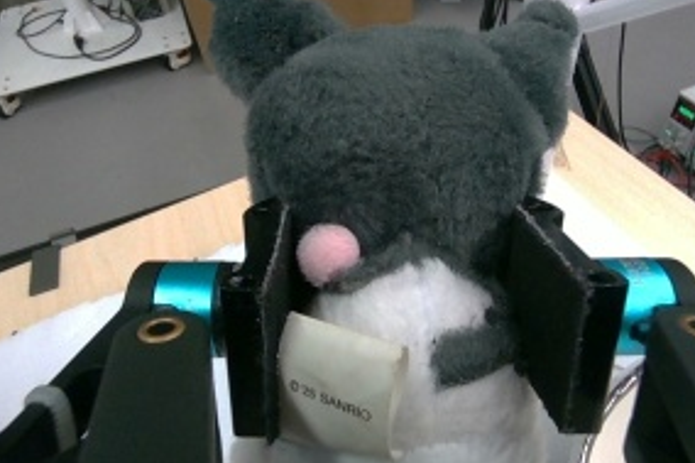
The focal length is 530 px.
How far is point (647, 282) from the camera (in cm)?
7.9
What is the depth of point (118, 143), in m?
1.541
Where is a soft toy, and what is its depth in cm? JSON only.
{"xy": [409, 113], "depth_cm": 8.0}
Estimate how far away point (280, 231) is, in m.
0.081
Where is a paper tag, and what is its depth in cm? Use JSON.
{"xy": [341, 366], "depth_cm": 7.2}
